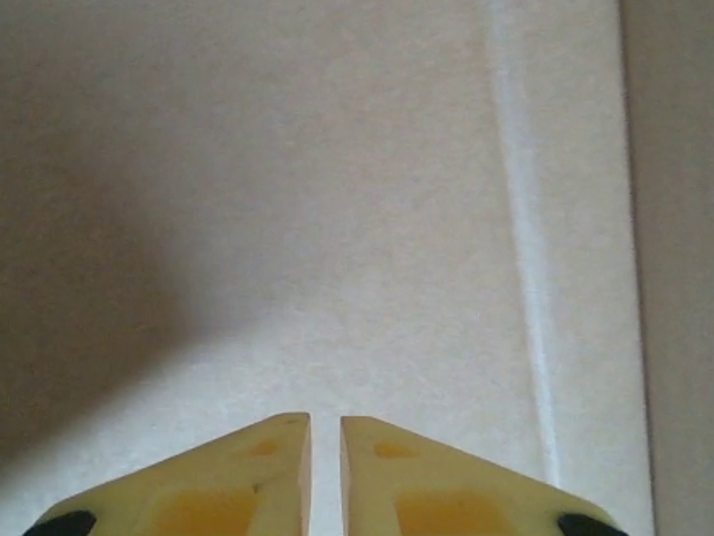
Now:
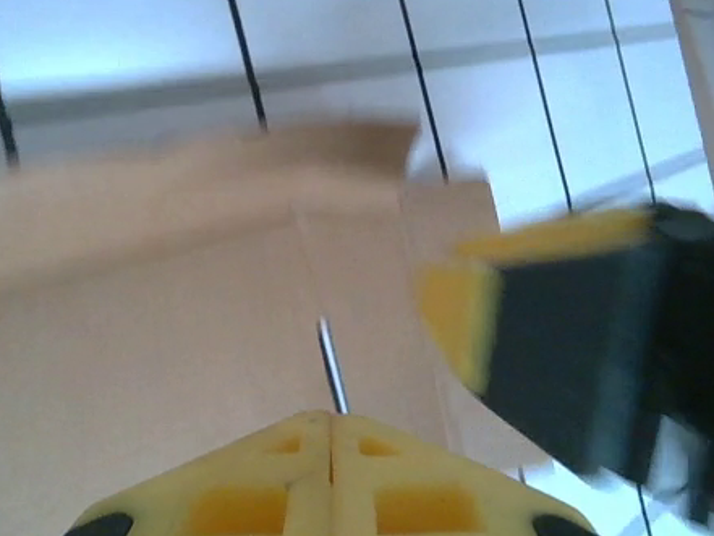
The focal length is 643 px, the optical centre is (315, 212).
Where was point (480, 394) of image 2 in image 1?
moved
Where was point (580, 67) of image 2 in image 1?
out of view
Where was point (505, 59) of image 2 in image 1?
out of view
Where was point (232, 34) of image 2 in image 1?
out of view
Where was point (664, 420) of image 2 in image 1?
out of view
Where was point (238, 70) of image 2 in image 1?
out of view
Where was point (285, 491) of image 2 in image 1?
on the gripper
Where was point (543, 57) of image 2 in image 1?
out of view
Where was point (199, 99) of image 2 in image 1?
out of view
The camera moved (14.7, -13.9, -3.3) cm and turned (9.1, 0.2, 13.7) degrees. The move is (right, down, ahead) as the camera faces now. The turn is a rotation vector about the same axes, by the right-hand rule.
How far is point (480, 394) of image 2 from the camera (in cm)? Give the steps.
In image 1: it moved, so can't triangulate
Estimated depth ≈ 16.4 cm
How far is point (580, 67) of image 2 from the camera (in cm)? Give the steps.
In image 1: out of view, so can't triangulate
Estimated depth ≈ 41.4 cm
